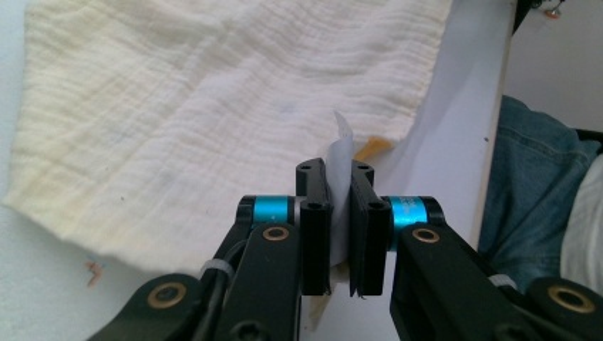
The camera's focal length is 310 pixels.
**How far does the camera sit from the point at (532, 124) in cm?**
31 centimetres

**How far does the camera sit from the point at (285, 215) in cm?**
8 centimetres

**How far does the camera sit from the point at (36, 165) in cm?**
16 centimetres

**How far does the camera sit from the point at (202, 57) in cm?**
21 centimetres

**How far does the camera sit from the point at (168, 243) in cm?**
14 centimetres

**How far does the camera sit from the point at (39, 112) in cm?**
17 centimetres

